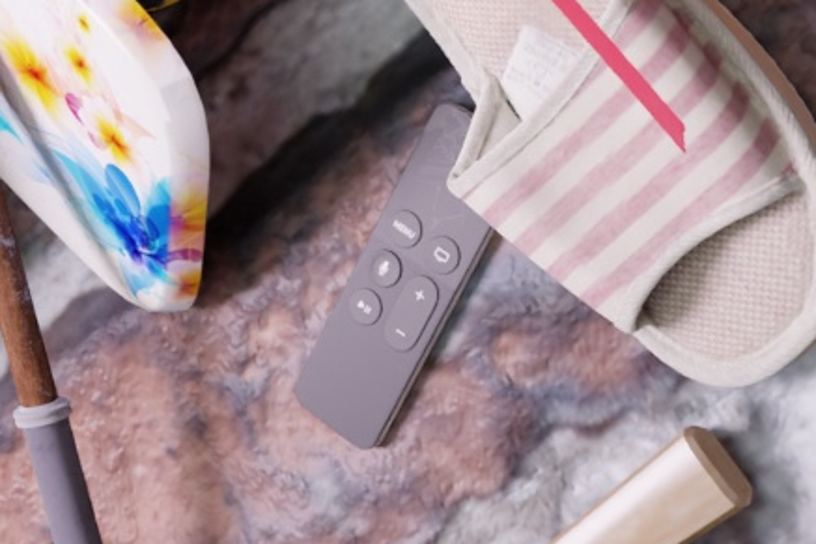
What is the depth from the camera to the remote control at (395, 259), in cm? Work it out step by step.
Edge pixels: (471, 113), (317, 417)
Actual span parallel to the image plane ≈ 13.9 cm
Span in pixels = √((471 − 317)² + (417 − 113)²) = 341 px
Focal length ≈ 1710 px
Depth = focal length × actual span / span in pixels = 1710 × 13.9 / 341 = 69.7 cm
